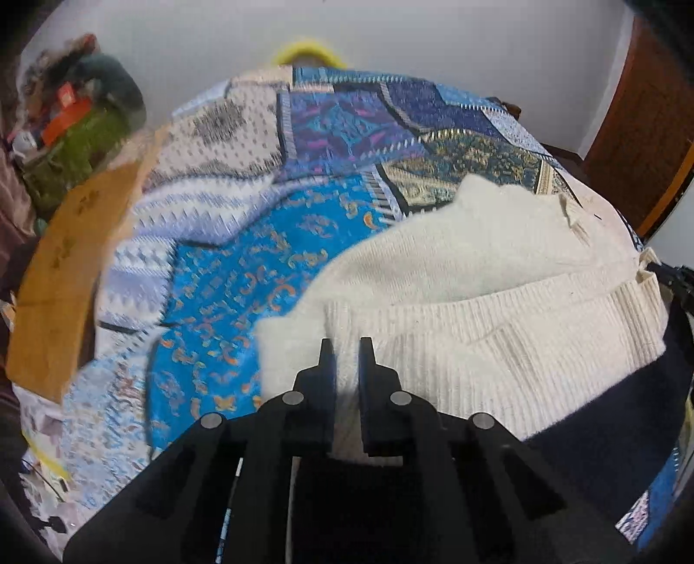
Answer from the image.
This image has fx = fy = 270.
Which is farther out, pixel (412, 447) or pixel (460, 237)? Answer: My answer is pixel (460, 237).
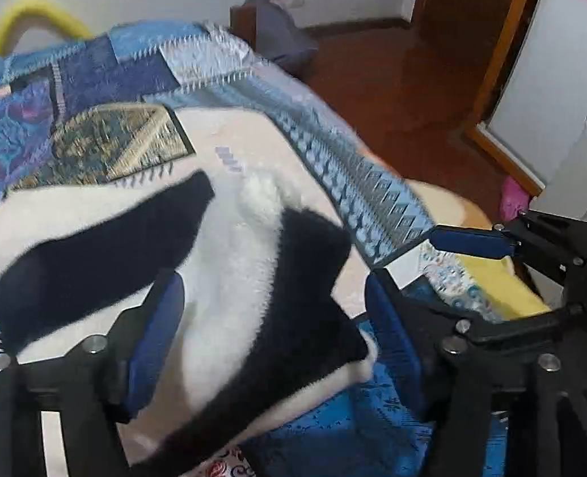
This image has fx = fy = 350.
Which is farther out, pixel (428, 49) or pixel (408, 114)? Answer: My answer is pixel (428, 49).
